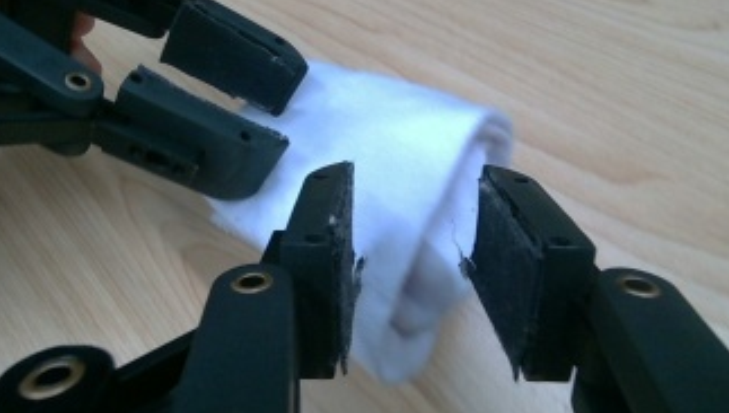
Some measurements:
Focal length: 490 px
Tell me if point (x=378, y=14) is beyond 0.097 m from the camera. Yes.
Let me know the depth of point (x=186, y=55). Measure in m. 0.149 m.
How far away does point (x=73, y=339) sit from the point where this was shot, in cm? 15.7 cm.
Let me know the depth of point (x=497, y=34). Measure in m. 0.221 m.
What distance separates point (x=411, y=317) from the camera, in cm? 11.4 cm.
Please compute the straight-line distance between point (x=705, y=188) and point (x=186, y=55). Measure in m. 0.177 m.
